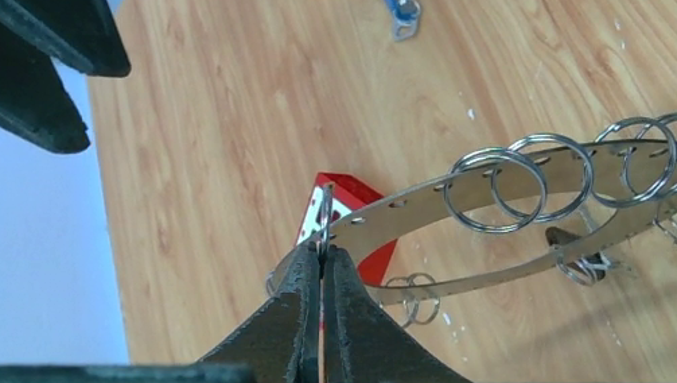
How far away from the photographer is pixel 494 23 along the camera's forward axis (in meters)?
0.345

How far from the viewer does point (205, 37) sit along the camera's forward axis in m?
0.613

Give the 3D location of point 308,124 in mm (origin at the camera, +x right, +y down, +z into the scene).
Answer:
(-24, -54, 472)

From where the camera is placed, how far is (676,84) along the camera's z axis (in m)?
0.269

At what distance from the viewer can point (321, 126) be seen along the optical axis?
46.0 centimetres

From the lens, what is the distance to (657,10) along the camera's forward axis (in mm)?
277

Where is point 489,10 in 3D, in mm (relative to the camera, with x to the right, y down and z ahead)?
(90, -108, 347)

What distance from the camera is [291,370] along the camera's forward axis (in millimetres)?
76

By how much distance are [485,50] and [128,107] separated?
1.809 ft

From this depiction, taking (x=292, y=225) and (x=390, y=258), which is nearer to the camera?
(x=390, y=258)

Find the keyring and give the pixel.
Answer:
(395,209)

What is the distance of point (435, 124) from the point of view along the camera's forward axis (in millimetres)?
374

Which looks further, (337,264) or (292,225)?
(292,225)

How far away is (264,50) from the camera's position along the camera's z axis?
525mm

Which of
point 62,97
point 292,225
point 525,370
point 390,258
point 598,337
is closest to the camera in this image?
point 62,97

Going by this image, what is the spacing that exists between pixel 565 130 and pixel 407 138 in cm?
11.3

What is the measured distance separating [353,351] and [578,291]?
0.248m

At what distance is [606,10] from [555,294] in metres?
0.148
